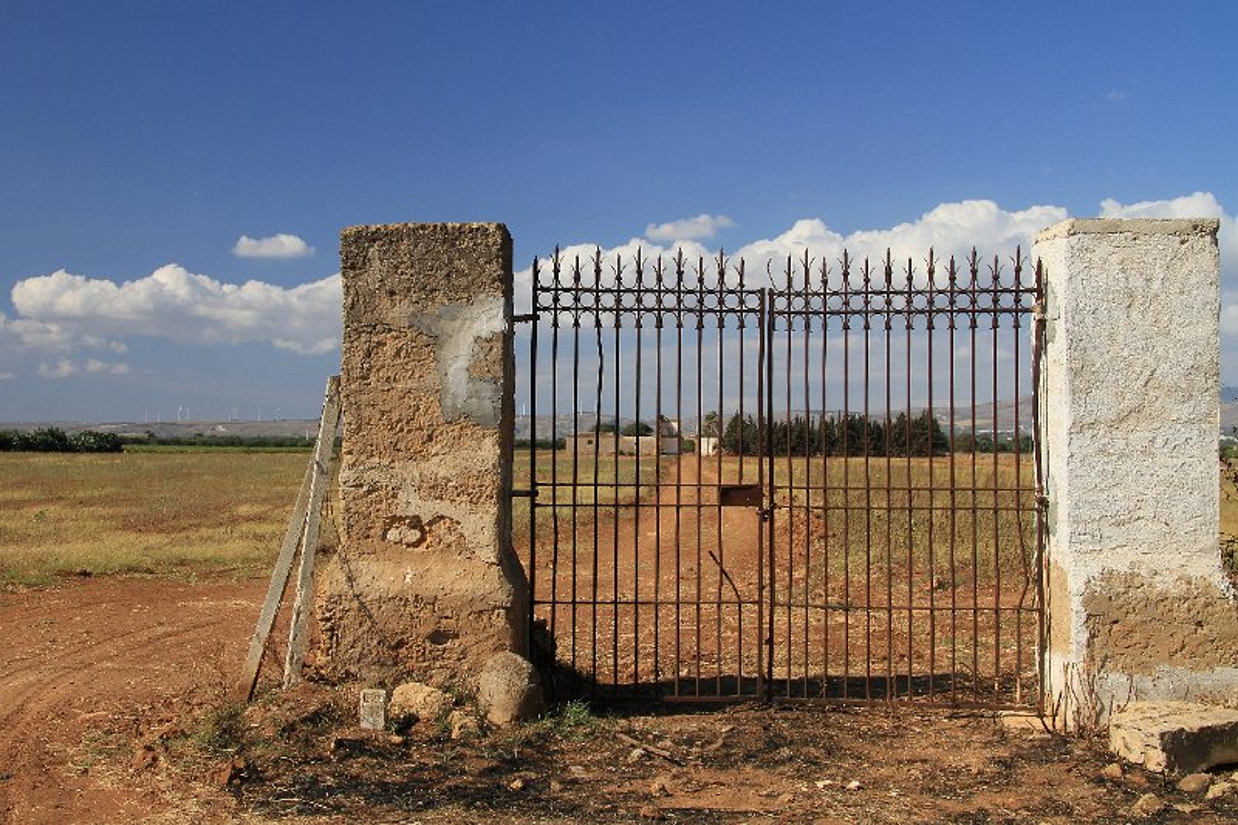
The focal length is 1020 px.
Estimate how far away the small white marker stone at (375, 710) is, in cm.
591.4
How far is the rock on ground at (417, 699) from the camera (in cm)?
605.1
